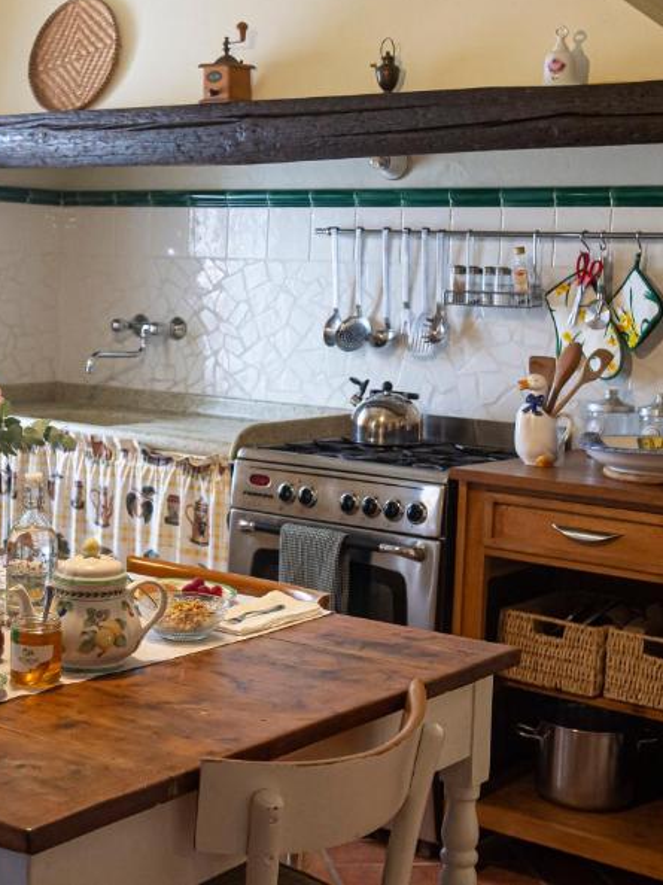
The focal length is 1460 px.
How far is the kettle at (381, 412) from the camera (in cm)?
420.3
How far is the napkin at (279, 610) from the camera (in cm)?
253.1
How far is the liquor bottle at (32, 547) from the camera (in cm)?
230.7
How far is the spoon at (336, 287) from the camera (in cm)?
459.8
